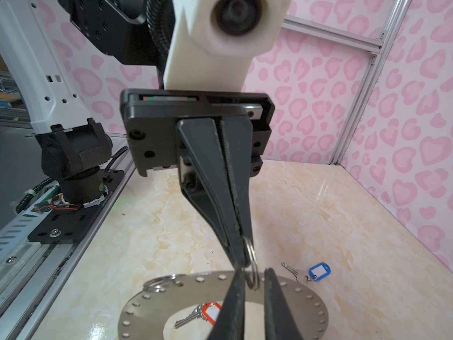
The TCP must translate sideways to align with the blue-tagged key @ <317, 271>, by twelve centimetres to the right.
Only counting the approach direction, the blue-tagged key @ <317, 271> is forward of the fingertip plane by seventeen centimetres.
